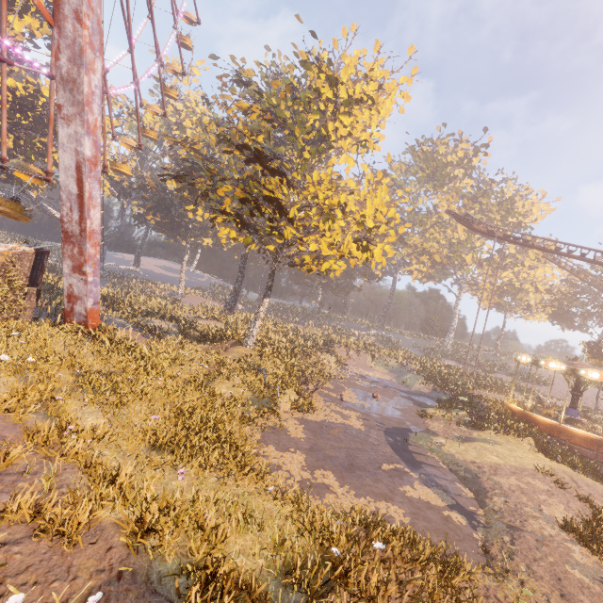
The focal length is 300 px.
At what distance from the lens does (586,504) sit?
35.4ft

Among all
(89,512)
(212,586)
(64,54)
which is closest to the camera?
(212,586)

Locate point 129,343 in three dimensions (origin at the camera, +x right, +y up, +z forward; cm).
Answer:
(-857, -209, 1502)

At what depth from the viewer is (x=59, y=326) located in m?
15.2

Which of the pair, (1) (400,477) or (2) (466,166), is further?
(2) (466,166)

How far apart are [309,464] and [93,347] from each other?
1125cm

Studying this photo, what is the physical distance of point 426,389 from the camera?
92.4 feet

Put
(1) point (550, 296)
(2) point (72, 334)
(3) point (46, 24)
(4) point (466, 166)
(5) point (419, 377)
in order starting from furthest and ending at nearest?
(4) point (466, 166), (1) point (550, 296), (3) point (46, 24), (5) point (419, 377), (2) point (72, 334)

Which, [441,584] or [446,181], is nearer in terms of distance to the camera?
[441,584]

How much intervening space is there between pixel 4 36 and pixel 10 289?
1119 centimetres

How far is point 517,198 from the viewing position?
5188 cm

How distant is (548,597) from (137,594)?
770cm

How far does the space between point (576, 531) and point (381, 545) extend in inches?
269

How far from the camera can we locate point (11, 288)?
44.1ft

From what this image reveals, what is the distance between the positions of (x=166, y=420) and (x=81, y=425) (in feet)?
7.17

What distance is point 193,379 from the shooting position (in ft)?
44.7

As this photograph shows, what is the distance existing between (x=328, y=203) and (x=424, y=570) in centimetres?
1500

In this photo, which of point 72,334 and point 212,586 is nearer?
point 212,586

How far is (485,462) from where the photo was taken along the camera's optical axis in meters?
12.7

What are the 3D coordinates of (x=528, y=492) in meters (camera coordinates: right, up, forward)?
(7.97, -6.71, 10.61)

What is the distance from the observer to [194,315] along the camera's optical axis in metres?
34.3

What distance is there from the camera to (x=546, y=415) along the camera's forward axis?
20.9 m

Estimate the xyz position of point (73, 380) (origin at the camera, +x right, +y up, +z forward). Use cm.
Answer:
(-813, -280, 1073)
